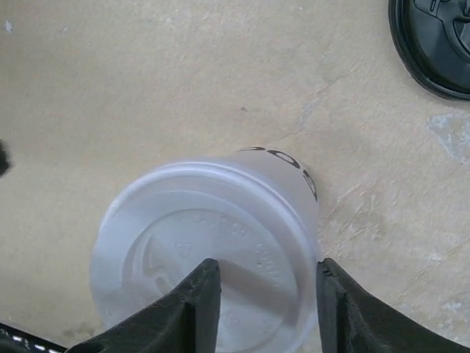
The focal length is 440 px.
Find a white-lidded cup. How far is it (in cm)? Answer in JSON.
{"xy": [228, 209], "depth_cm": 14.4}
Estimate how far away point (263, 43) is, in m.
0.233
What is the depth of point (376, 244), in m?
0.262
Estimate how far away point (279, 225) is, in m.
0.145
